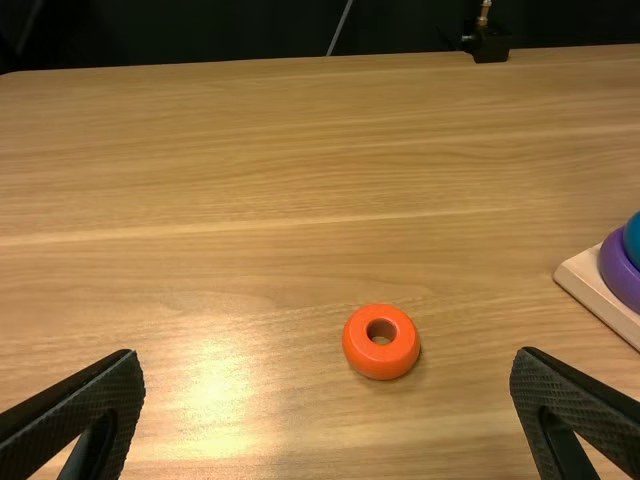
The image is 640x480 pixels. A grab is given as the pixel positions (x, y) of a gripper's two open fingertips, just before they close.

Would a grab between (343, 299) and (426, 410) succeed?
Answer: Yes

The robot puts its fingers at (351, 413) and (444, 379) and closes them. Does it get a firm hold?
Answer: No

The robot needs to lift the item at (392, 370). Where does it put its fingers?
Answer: [[324, 338], [437, 361]]

